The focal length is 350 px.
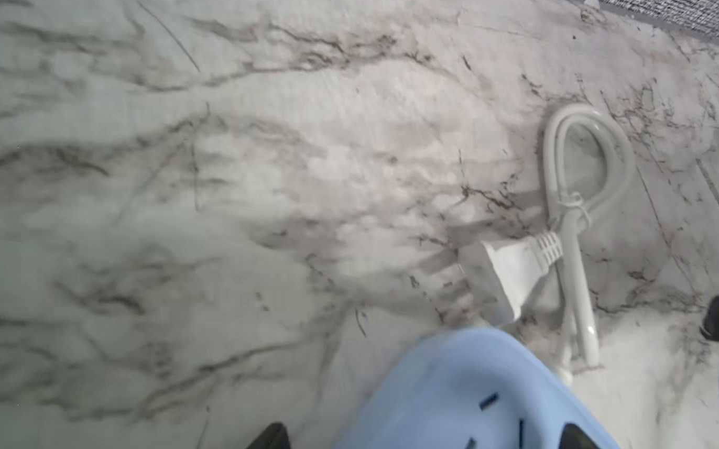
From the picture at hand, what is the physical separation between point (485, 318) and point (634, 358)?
0.302 feet

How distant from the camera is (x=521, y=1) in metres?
0.220

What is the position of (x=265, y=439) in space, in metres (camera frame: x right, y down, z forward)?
(-0.022, 0.049, 0.088)

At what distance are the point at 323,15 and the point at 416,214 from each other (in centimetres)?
9.0

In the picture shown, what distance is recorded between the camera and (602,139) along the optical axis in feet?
0.653

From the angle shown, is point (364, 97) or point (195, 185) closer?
point (195, 185)

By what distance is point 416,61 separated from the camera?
17.0cm

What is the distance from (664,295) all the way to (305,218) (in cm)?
20.3

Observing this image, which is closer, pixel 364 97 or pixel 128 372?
pixel 128 372

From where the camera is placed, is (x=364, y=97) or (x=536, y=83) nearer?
(x=364, y=97)

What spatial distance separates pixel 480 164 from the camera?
0.161 m

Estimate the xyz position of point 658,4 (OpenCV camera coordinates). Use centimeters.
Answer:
(30.8, -21.3, 32.4)

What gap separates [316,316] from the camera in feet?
0.382

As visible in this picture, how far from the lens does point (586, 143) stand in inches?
7.65

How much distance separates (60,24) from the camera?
12.5cm

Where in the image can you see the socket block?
(447, 412)

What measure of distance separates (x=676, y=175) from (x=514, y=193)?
16.5 centimetres

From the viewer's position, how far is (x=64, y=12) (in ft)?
0.417
